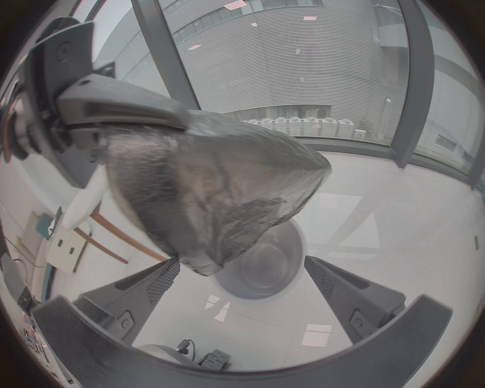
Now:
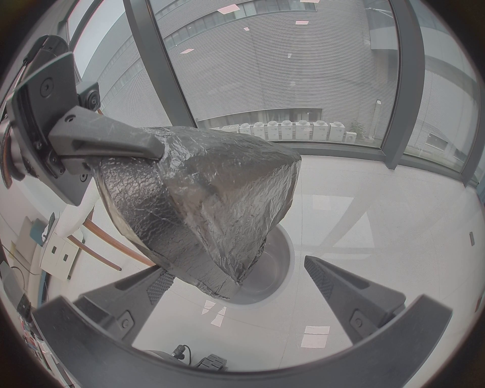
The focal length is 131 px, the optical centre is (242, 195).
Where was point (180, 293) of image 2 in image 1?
[185, 287]
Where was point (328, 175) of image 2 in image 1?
[336, 172]
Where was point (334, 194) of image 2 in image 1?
[342, 192]
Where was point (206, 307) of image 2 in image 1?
[210, 301]
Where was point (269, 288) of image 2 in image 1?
[274, 284]
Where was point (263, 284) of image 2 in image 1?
[268, 279]
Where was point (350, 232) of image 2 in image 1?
[357, 230]
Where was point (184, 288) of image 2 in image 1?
[189, 281]
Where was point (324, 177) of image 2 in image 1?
[332, 174]
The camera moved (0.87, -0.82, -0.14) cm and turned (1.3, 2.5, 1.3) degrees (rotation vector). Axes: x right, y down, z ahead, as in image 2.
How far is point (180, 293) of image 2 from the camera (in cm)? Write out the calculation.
In image 1: (185, 287)
Lens distortion: too large to triangulate
Depth: about 44.8 cm
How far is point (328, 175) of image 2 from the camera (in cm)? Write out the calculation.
In image 1: (336, 172)
Lens distortion: too large to triangulate
Depth: about 65.9 cm
